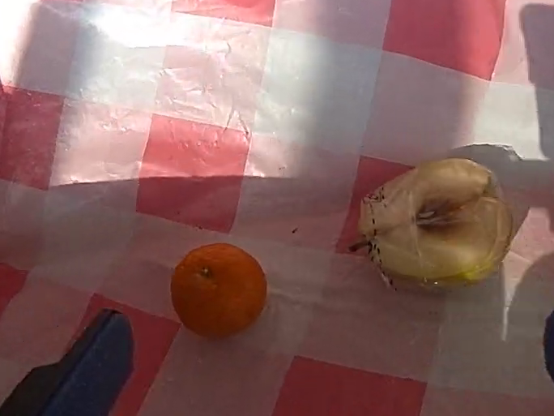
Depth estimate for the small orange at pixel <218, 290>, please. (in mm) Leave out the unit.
196
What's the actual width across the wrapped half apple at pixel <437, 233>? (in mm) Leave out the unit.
64
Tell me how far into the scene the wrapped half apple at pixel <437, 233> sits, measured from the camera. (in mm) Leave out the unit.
199
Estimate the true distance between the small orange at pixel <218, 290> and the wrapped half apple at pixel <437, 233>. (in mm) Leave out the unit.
93
